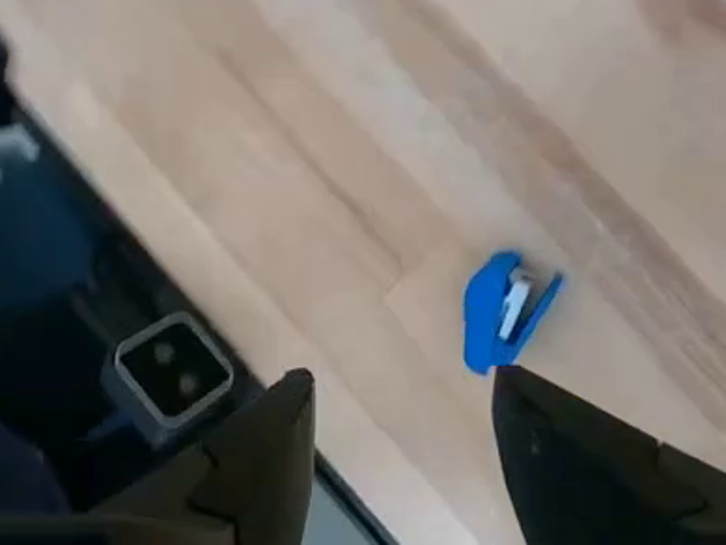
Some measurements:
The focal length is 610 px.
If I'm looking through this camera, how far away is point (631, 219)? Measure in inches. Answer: 6.9
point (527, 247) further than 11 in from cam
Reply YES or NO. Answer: NO
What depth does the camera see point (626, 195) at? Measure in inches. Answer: 6.8
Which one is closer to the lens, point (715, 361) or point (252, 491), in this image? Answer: point (252, 491)
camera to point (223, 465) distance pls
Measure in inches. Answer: 2.6
